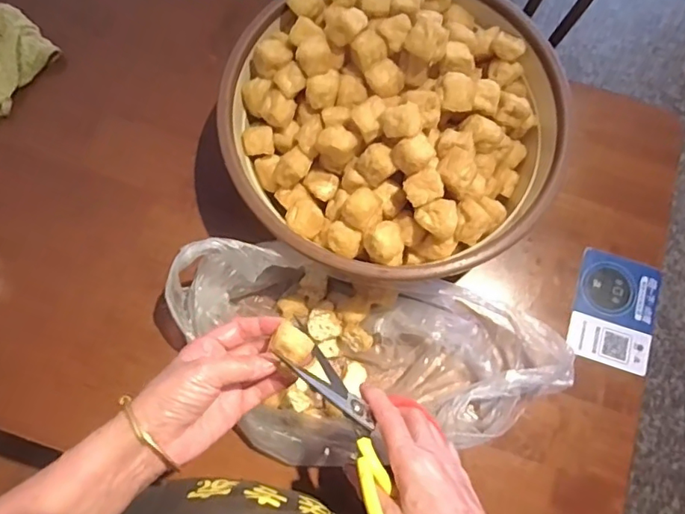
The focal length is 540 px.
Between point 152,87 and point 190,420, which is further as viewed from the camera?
point 152,87

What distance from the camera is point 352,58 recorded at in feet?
1.78

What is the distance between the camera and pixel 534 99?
0.58m

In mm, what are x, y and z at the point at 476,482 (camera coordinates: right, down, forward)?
(141, 237, 580)

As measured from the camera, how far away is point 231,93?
1.745 feet

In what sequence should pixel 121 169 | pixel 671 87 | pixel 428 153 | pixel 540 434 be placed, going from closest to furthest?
pixel 428 153 < pixel 540 434 < pixel 121 169 < pixel 671 87

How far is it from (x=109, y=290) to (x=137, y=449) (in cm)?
29.8

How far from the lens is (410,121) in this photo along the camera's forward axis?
47.5 centimetres

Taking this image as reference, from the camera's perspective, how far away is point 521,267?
0.63 meters

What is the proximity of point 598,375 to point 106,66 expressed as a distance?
688mm

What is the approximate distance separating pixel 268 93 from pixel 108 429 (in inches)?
13.28

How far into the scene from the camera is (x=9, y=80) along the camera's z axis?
64.4 centimetres

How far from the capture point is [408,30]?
1.689ft

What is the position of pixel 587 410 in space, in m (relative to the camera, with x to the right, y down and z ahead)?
(0.260, 0.163, 0.586)

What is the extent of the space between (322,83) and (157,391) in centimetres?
31.5

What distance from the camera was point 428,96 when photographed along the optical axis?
1.607 feet

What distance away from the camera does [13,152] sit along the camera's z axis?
0.65 meters

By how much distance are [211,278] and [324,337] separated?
132 millimetres

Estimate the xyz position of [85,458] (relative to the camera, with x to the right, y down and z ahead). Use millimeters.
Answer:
(-165, 129, 352)

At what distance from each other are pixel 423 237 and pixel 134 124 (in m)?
0.39

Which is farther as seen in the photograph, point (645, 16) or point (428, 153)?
point (645, 16)

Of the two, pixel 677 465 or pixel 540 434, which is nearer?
pixel 540 434

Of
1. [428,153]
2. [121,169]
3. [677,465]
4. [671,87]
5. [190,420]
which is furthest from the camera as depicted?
[671,87]
